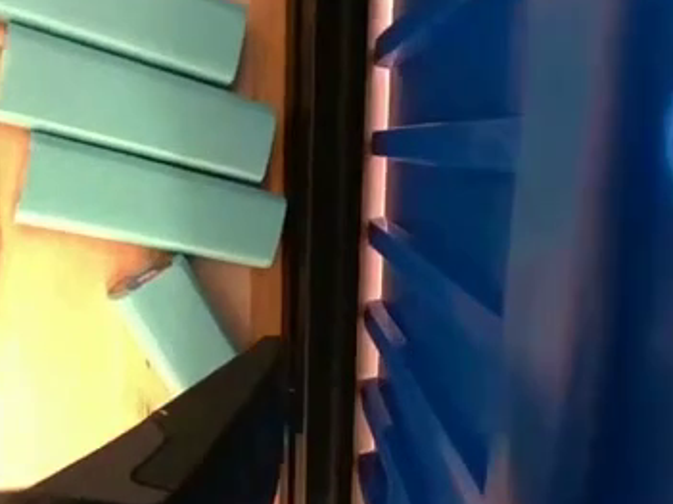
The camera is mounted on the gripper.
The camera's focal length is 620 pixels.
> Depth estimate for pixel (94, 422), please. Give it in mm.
197 millimeters
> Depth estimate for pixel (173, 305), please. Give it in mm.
197 millimeters
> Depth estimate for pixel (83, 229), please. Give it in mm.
186 millimeters
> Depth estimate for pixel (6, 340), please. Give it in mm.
182 millimeters
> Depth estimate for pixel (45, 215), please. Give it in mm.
180 millimeters
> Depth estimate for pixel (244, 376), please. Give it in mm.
86 millimeters
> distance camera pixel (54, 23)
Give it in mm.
177 millimeters
